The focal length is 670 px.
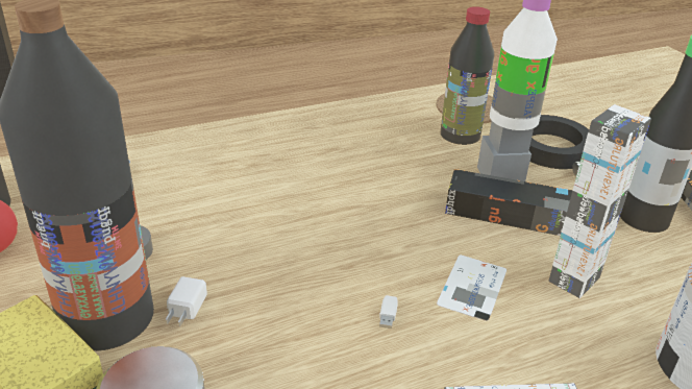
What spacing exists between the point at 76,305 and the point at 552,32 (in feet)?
1.865

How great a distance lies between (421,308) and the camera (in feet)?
2.234

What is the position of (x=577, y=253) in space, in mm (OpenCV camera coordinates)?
(234, 60, 677)

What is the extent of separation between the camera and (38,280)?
27.40 inches

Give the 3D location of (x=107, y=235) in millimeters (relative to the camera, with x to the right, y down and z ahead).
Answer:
(-197, 33, 559)

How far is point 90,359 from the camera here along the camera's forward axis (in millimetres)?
568

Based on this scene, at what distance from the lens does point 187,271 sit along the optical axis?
71.3 centimetres

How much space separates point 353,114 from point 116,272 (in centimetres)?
51.0

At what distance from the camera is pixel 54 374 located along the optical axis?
55.3 centimetres

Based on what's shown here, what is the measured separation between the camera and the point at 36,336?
586mm

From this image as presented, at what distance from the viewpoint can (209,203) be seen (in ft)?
2.665

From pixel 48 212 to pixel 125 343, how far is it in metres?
0.162

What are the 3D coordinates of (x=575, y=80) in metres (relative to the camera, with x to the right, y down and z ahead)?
(0.392, -0.193, 1.133)

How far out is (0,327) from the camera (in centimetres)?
59.2

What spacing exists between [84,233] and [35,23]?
0.169 meters

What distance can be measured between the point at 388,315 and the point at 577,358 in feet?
0.597

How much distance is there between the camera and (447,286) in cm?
70.7
